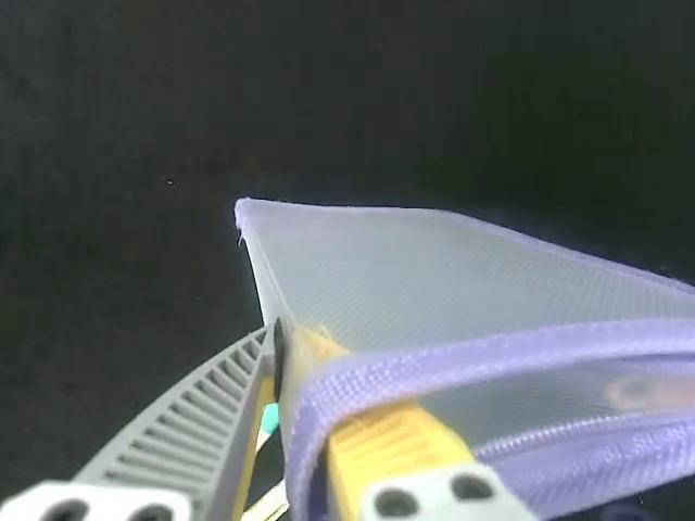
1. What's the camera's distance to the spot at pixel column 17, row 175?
approx. 280 mm
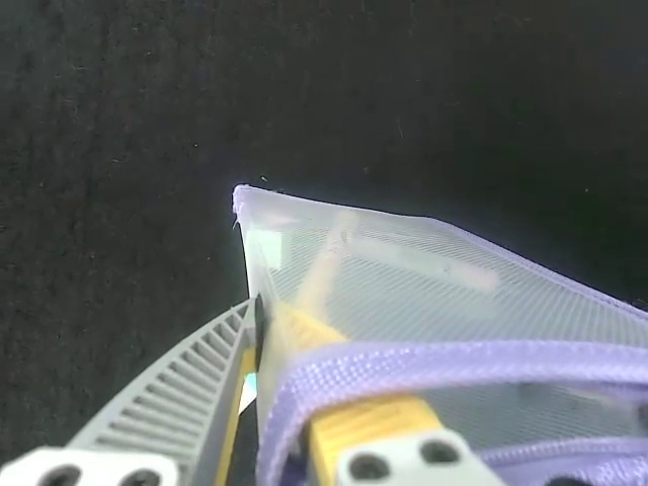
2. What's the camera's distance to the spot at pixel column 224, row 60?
approx. 281 mm
